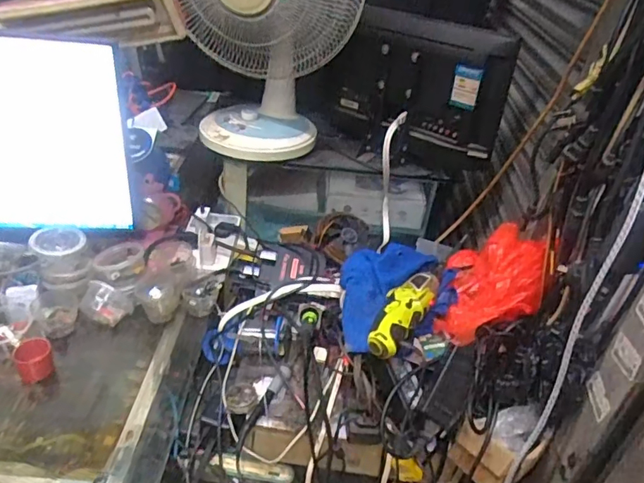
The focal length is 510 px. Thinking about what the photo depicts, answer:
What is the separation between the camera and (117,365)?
0.872 m

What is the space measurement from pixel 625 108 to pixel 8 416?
2.932ft

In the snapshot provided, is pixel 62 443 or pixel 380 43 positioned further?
pixel 380 43

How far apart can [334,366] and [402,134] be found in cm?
64.5

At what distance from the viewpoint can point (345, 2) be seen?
3.481 feet

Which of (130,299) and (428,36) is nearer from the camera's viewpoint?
(130,299)

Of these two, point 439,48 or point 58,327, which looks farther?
point 439,48

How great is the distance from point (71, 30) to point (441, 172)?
0.835 meters

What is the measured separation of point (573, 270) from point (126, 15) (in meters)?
0.674

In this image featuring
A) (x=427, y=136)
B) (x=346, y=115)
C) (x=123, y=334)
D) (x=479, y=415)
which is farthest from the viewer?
(x=346, y=115)

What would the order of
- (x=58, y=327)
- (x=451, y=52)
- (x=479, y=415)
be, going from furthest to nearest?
1. (x=451, y=52)
2. (x=58, y=327)
3. (x=479, y=415)

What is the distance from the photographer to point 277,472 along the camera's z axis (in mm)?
806

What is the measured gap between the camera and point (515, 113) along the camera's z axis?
1.314 m

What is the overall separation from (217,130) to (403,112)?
44.4cm

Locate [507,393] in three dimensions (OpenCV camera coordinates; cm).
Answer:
(25.2, 20.7, 69.0)

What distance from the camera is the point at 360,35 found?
1.185 metres

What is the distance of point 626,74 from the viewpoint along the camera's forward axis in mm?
509

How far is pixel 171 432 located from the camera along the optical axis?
825mm

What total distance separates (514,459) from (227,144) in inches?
34.06

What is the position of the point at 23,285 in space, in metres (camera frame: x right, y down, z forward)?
(-0.484, 0.071, 0.821)

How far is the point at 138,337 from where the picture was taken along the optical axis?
0.885 meters

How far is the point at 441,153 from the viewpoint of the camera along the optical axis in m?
1.203

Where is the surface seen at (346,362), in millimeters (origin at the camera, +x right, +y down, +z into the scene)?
(36, 177, 738)
